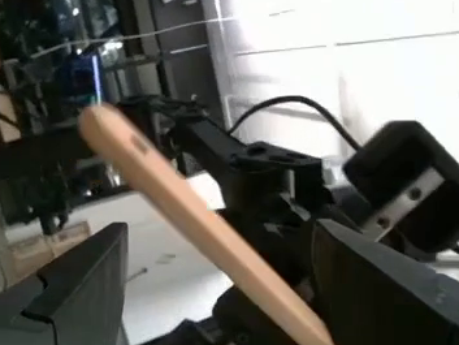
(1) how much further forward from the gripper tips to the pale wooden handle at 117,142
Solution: 2.4 cm from the fingertips.
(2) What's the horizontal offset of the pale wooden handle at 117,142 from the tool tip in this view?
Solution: Should be 3.1 cm left.
